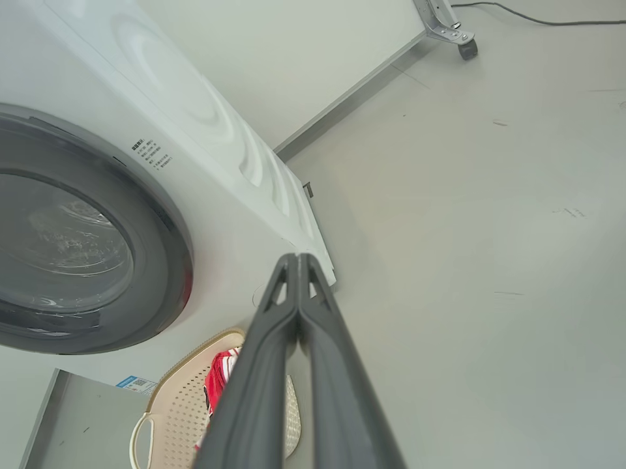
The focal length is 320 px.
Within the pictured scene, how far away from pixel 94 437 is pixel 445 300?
1145 mm

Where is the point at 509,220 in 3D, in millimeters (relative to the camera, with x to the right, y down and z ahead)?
(338, -24, 583)

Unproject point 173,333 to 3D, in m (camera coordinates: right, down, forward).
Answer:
(-0.305, 0.216, 0.657)

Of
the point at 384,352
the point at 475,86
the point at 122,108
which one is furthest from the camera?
the point at 475,86

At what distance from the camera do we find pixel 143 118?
41.3 centimetres

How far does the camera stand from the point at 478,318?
51.2cm

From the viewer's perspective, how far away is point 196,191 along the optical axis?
48.5cm

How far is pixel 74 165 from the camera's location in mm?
384

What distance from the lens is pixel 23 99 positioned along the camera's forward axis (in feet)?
1.18

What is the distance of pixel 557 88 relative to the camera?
2.268ft

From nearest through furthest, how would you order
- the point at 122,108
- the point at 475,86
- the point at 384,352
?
the point at 122,108, the point at 384,352, the point at 475,86

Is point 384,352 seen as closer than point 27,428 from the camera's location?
Yes

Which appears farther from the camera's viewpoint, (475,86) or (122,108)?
(475,86)

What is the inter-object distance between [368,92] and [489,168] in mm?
665

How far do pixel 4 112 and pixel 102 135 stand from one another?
0.10 m

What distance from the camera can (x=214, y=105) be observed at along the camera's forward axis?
0.70m

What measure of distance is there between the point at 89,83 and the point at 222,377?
0.52 m

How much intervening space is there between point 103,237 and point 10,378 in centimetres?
113.5

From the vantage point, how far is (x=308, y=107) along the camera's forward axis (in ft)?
3.64

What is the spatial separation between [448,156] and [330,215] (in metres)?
0.32

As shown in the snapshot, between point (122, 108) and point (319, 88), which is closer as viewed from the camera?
point (122, 108)

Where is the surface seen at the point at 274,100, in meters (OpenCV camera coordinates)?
(-0.132, -0.436, 1.065)

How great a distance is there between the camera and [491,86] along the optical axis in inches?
32.25
